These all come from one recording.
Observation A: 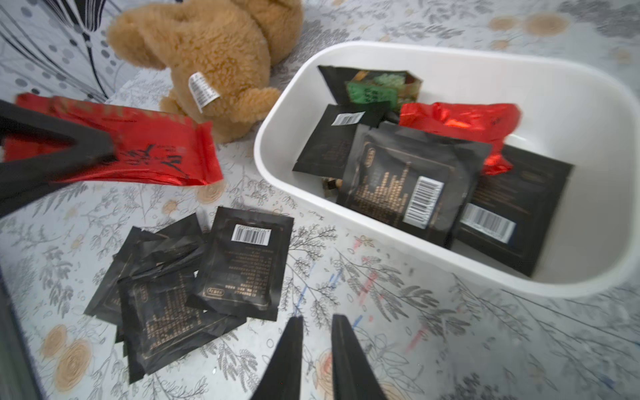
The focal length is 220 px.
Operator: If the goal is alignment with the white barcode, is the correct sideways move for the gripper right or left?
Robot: right
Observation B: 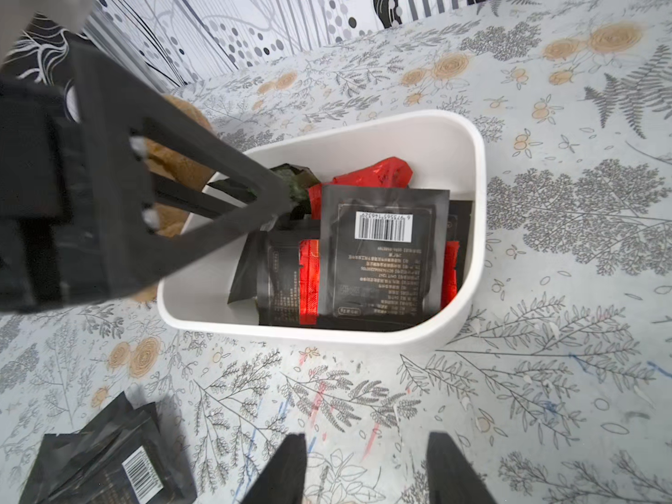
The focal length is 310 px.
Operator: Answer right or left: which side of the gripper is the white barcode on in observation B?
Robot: left
